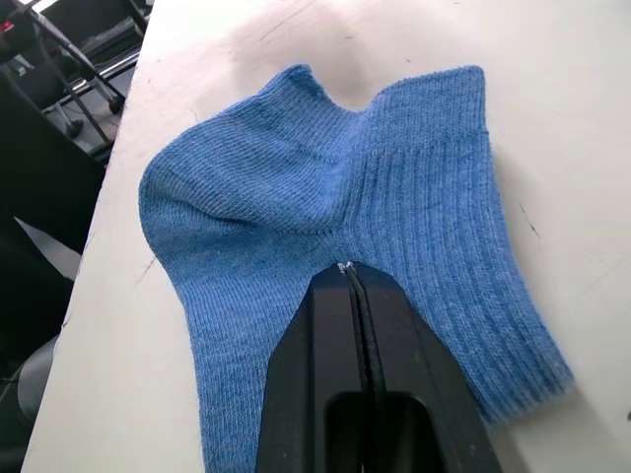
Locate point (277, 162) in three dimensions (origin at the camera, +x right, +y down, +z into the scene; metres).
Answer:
(-0.012, -0.023, 0.120)

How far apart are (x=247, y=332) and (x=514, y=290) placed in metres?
0.06

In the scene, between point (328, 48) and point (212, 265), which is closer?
point (212, 265)

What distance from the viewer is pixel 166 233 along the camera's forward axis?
0.11 meters

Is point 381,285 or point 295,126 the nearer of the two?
point 381,285

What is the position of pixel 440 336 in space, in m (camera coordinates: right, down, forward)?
(0.026, 0.021, 0.080)

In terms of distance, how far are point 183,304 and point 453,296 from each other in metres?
0.07

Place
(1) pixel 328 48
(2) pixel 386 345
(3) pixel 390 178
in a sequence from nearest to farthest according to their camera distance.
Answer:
(2) pixel 386 345 < (3) pixel 390 178 < (1) pixel 328 48

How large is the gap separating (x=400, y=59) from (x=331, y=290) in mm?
142

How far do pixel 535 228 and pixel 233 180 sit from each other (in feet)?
0.27

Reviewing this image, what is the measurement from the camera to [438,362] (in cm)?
6.3

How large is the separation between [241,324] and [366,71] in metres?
0.14

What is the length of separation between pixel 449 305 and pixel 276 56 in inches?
7.76

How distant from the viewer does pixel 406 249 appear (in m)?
0.10

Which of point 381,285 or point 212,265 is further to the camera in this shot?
point 212,265

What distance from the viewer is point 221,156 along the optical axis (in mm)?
118

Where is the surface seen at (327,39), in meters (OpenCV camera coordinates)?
(0.007, -0.111, 0.217)

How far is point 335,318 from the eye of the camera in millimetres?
68

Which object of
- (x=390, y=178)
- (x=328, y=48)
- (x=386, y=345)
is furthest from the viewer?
(x=328, y=48)

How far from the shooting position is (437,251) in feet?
0.30

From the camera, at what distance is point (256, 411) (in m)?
0.09

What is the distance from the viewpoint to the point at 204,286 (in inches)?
4.35

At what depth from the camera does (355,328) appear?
66 mm
